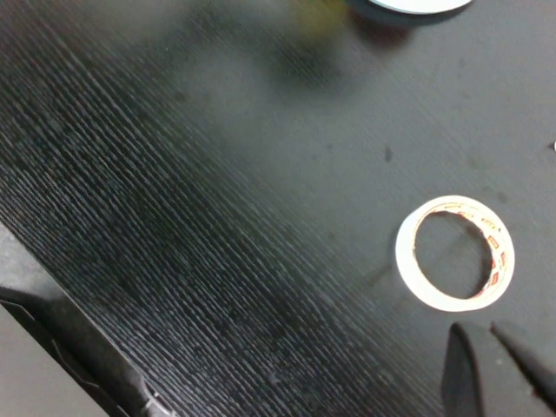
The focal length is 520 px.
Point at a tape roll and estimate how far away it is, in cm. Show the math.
Pixel: (466, 208)
Opposite edges: (395, 253), (514, 253)
Size in pixels = 514 - 395 = 119 px
Physical size ~ 9.5 cm
Depth = focal length * physical size / size in pixels = 520 * 9.5 / 119 = 41.5 cm
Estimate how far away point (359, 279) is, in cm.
40.9
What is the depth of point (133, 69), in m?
0.41
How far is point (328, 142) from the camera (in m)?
0.43
